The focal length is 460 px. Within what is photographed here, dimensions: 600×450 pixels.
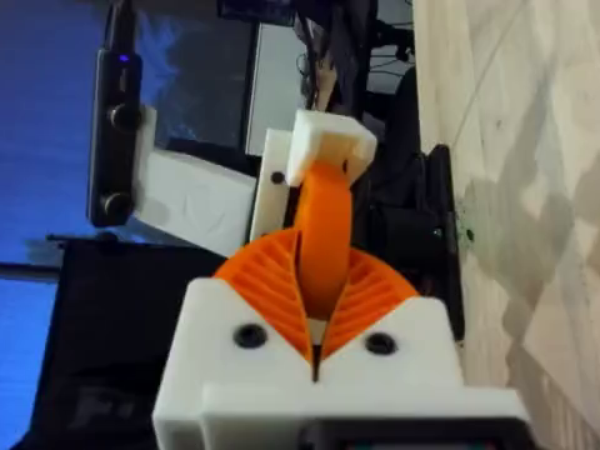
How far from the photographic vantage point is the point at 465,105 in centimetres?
44.7

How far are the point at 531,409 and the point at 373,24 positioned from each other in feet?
2.177

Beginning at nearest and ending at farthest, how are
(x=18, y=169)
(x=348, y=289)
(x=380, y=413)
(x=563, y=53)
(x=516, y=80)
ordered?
1. (x=380, y=413)
2. (x=348, y=289)
3. (x=563, y=53)
4. (x=516, y=80)
5. (x=18, y=169)

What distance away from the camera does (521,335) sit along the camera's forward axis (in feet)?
1.068

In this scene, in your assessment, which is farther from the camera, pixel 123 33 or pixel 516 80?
pixel 516 80

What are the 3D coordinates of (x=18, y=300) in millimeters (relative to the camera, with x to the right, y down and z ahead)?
(-1218, 327, 1981)

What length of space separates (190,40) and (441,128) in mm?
2847

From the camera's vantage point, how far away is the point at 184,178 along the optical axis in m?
0.308

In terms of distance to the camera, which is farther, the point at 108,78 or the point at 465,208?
the point at 465,208

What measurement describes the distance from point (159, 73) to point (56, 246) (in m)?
1.320

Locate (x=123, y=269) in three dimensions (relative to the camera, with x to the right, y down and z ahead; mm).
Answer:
(-689, 173, 1785)

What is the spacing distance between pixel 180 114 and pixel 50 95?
71.7 cm

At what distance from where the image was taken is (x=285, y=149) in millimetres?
267

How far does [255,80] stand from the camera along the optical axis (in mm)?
2962

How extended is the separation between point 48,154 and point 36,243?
448 millimetres

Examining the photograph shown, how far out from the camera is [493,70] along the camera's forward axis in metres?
0.397

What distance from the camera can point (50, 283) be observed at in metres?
2.027

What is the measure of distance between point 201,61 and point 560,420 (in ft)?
9.871

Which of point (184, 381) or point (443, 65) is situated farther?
point (443, 65)

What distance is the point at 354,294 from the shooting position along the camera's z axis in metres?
0.167

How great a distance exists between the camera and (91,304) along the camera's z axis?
1.702m

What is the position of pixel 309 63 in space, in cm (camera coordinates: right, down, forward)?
(5.2, -90.5, 254.1)

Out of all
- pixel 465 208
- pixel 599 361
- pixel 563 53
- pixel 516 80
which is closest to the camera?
pixel 599 361
